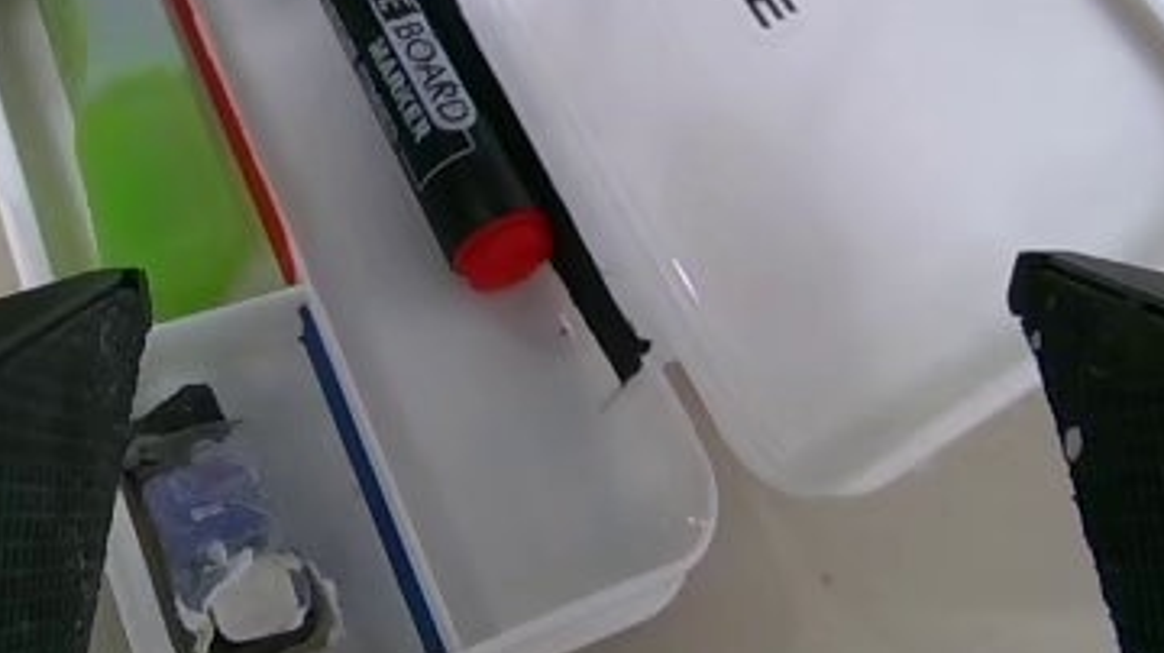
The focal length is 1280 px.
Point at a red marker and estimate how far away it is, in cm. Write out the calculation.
Position in the image: (386, 30)
Opposite edges: (348, 49), (426, 9)
Size in pixels = √((426 - 348)² + (49 - 9)²) = 88 px
True size ≈ 1.6 cm
Depth = focal length · true size / size in pixels = 1280 · 1.6 / 88 = 23.3 cm
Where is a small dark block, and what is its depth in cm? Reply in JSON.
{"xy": [234, 547], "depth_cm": 17.7}
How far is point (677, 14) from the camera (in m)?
0.214
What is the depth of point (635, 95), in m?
0.220
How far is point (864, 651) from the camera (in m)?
0.199
